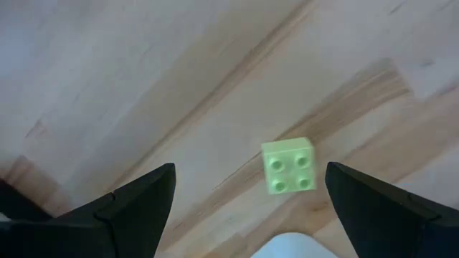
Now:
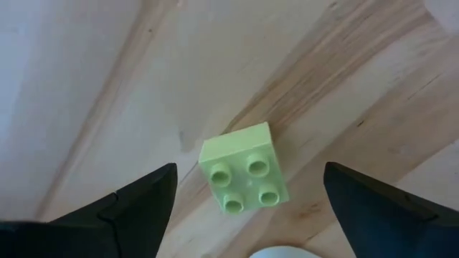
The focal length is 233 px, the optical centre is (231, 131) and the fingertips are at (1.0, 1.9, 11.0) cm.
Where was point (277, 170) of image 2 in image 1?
[312, 166]
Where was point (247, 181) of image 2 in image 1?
[291, 171]
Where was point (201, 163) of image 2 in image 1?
[265, 154]
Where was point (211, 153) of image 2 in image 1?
[272, 149]
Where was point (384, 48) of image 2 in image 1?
[380, 104]
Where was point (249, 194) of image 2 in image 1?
[290, 180]
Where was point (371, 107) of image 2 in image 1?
[371, 138]
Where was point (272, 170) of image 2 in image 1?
[310, 166]
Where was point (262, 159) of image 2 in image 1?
[306, 156]
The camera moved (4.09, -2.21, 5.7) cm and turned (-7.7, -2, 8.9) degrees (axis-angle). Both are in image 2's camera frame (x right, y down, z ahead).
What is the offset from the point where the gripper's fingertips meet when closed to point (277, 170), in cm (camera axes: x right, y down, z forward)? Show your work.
In image 1: (312, 166)
Lens distortion: small
With the camera's turn undone = (312, 166) rotated by (7.7, 2, -8.9) degrees = (323, 121)
Disparity in y = 121 - 170 = -49 px
Pixels from centre = 121 - 131 = -10 px
Depth = (focal length * move down - pixels from centre * move ahead) / disparity = (233 * (-2.21) - (-10) * 5.7) / (-49) = (-514.93 - (-57)) / (-49) = -457.93 / (-49) = 9.3 cm
Right of the camera = (x - centre x) * depth / focal length = (277 - 231) * 9.3 / 233 = 1.8 cm
Down from the camera = (y - centre y) * depth / focal length = (170 - 131) * 9.3 / 233 = 1.6 cm
Offset = (right, down, depth) - fingertips = (1.8, 1.6, 9.3) - (1.0, 1.9, 11.0) = (0.8, -0.3, -1.7) cm
Is that point where the fingertips would close? yes
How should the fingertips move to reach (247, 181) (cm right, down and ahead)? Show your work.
In image 1: (291, 171)
Lens distortion: small
With the camera's turn undone = (291, 171) rotated by (7.7, 2, -8.9) degrees = (302, 129)
Disparity in x = 302 - 247 = 55 px
Pixels from centre = 302 - 231 = 71 px
Depth = (focal length * move right - pixels from centre * move ahead) / disparity = (233 * 4.09 - 71 * 5.7) / 55 = (952.97 - 404.7) / 55 = 548.27 / 55 = 10.0 cm
Right of the camera = (x - centre x) * depth / focal length = (247 - 231) * 10.0 / 233 = 0.7 cm
Down from the camera = (y - centre y) * depth / focal length = (181 - 131) * 10.0 / 233 = 2.1 cm
Offset = (right, down, depth) - fingertips = (0.7, 2.1, 10.0) - (1.0, 1.9, 11.0) = (-0.3, 0.2, -1.0) cm
Is that point where the fingertips would close? yes
